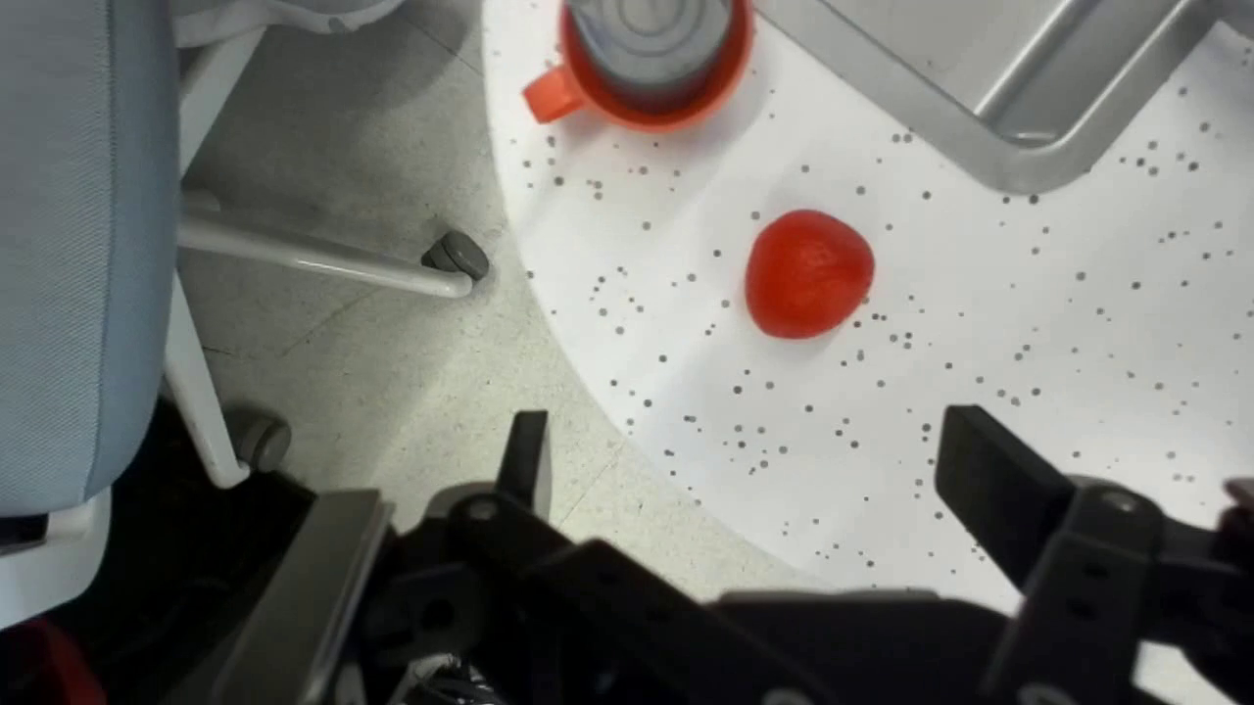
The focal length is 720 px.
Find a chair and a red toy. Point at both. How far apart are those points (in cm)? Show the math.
Chair: pixel (79, 245), depth ≈ 40.1 cm
Red toy: pixel (808, 276), depth ≈ 24.5 cm
Gap in the image plane ≈ 36.9 cm
Depth gap = 40.1 − 24.5 = 15.6 cm
Total distance = √(gap in the image plane² + depth gap²) = √(36.9² + 15.6²) = 40.1 cm
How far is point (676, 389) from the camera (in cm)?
28.4
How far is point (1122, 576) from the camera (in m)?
0.091
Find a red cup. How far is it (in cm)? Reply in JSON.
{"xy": [651, 119], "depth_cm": 22.0}
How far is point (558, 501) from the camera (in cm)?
92.1
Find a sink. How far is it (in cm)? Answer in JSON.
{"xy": [1029, 168], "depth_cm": 24.6}
